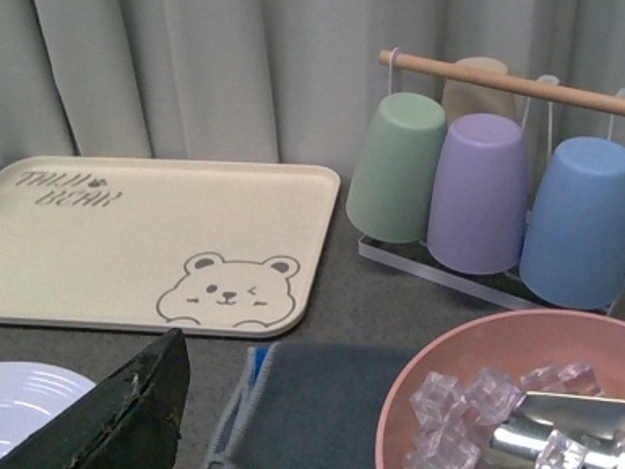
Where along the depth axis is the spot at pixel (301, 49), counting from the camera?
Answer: 0.659 meters
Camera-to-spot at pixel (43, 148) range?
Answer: 0.781 meters
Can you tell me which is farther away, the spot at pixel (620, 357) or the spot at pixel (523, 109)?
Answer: the spot at pixel (523, 109)
